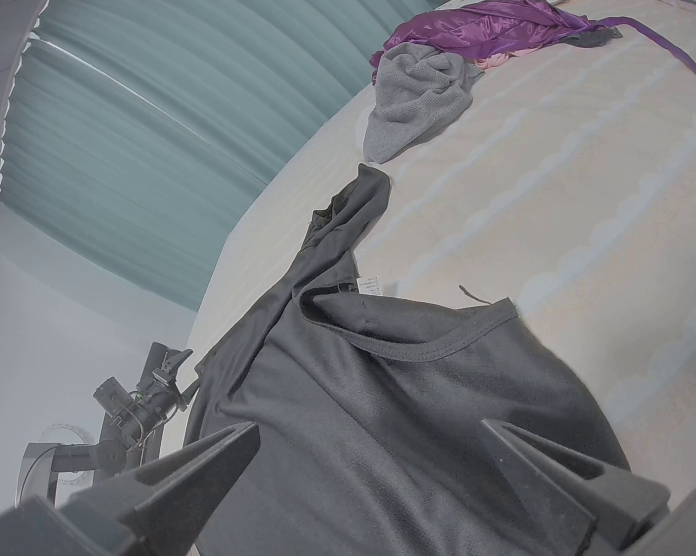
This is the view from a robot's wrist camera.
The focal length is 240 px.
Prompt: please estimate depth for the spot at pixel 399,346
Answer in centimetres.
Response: The camera is separated from the spot at pixel 399,346 by 15 cm.

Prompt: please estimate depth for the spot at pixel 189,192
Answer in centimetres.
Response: The camera is separated from the spot at pixel 189,192 by 152 cm.

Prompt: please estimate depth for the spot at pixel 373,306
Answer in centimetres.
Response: The camera is separated from the spot at pixel 373,306 by 18 cm.

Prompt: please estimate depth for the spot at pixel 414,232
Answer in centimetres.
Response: The camera is separated from the spot at pixel 414,232 by 22 cm.

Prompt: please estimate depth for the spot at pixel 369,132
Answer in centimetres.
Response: The camera is separated from the spot at pixel 369,132 by 36 cm.

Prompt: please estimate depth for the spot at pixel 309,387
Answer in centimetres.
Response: The camera is separated from the spot at pixel 309,387 by 21 cm.

